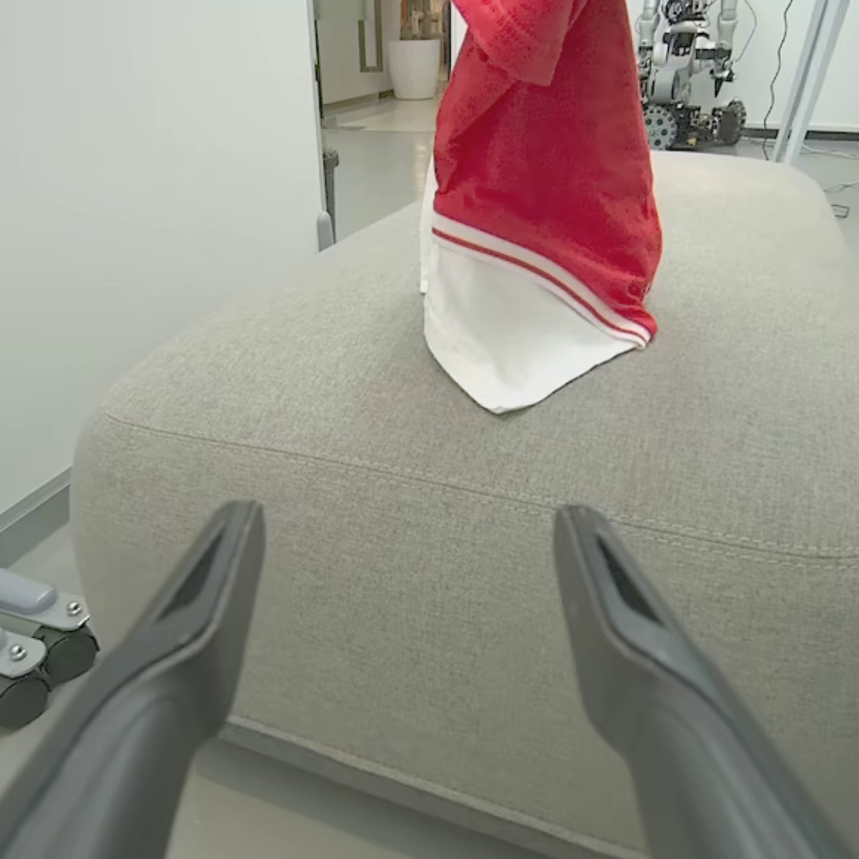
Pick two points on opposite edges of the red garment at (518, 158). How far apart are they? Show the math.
Physical size ≈ 12.4 cm
Edges: (435, 158), (649, 158)
Apparent size = 649 - 435 = 214 px
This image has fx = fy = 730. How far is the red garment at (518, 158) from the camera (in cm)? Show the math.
Distance from the camera = focal length * physical size / apparent size = 730 * 12.4 / 214 = 42.3 cm
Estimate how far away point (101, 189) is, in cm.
87.9
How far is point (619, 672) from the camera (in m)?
0.084
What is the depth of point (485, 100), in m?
0.385
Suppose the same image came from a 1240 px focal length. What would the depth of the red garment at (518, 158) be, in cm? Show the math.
Distance from the camera = focal length * physical size / apparent size = 1240 * 12.4 / 214 = 71.9 cm
